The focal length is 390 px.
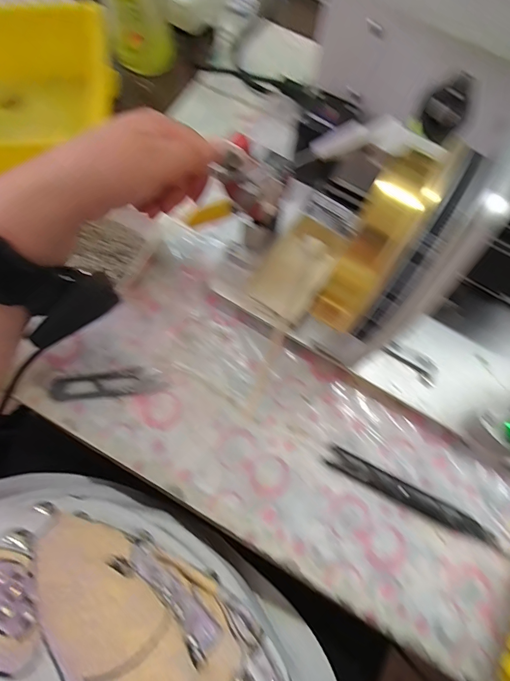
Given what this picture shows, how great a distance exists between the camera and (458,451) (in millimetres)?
339

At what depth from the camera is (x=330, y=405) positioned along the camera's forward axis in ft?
1.145

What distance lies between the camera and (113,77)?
1.431 ft

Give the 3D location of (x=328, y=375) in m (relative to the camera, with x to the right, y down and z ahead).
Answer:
(0.067, 0.032, 0.357)

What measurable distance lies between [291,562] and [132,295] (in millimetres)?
264

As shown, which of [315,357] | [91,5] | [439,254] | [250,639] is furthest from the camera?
[91,5]

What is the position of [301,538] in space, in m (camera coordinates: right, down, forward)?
(0.037, 0.159, 0.316)

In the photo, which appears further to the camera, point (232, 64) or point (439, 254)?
point (232, 64)

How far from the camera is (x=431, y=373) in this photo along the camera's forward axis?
33.9 cm

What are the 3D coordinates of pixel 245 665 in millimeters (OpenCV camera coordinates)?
(-5, 190, 230)

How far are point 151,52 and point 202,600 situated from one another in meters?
0.542

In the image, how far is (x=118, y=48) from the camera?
0.436 meters

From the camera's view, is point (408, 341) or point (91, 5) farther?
point (91, 5)

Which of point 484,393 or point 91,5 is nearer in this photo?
point 484,393

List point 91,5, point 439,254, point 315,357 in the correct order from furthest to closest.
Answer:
point 91,5 → point 315,357 → point 439,254

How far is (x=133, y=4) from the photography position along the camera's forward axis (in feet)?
1.324

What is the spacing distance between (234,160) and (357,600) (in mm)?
334

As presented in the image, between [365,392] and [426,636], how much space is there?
0.621 feet

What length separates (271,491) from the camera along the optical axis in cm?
32.6

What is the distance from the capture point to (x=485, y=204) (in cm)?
17.1

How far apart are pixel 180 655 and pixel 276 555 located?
0.124 metres

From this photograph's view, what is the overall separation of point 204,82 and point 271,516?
1.539 ft

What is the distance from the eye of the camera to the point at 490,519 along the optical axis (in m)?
0.323
